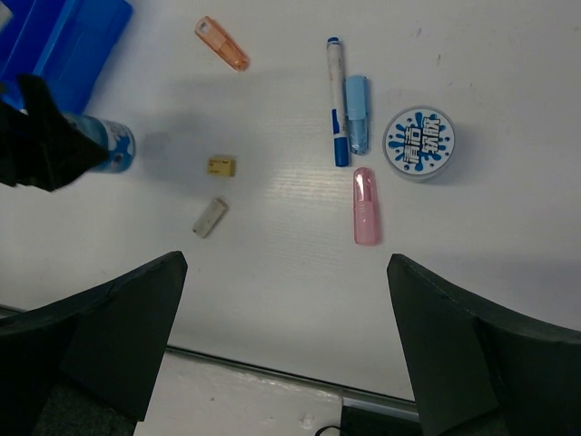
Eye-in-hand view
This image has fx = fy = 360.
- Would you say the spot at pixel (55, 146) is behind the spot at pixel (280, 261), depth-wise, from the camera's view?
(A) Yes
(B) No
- (B) No
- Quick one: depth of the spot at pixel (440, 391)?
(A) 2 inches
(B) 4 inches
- (B) 4 inches
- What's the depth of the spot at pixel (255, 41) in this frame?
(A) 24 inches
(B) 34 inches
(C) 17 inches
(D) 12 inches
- (C) 17 inches
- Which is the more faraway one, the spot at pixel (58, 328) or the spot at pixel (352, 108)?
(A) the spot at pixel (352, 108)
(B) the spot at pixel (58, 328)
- (A) the spot at pixel (352, 108)
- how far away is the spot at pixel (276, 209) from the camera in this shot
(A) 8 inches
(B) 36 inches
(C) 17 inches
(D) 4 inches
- (C) 17 inches
